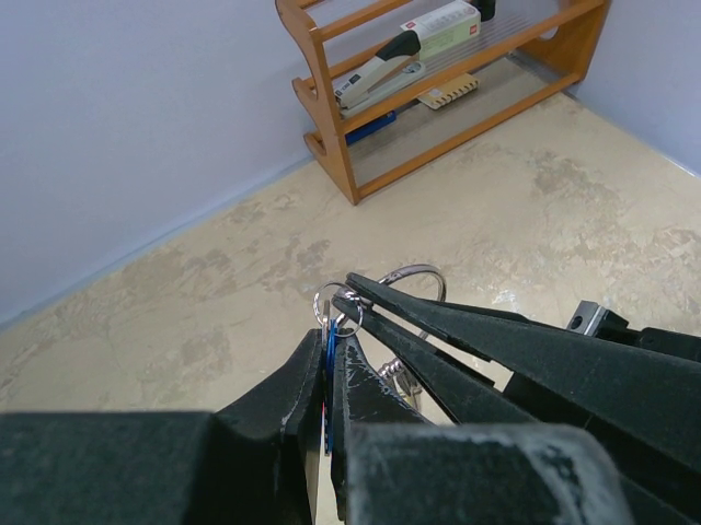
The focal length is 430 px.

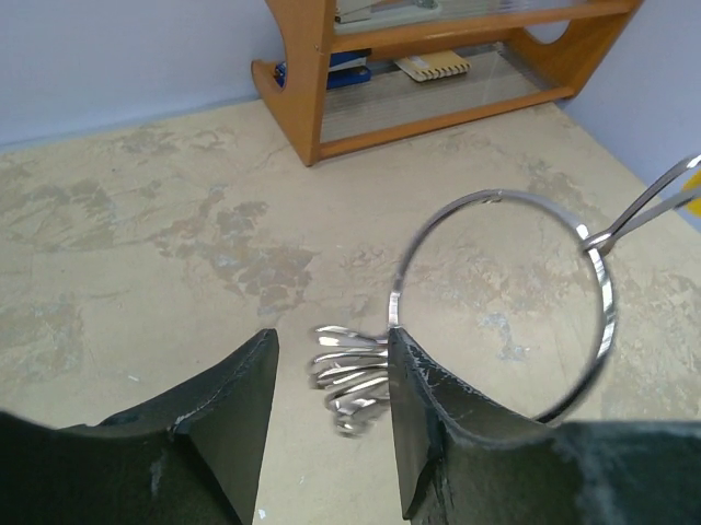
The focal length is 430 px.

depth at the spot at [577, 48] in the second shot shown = 26.1 inches
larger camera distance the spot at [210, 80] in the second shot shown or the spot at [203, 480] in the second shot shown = The spot at [210, 80] in the second shot shown
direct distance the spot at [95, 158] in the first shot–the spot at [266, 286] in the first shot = 12.7 inches
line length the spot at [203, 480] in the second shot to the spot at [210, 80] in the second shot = 24.0 inches
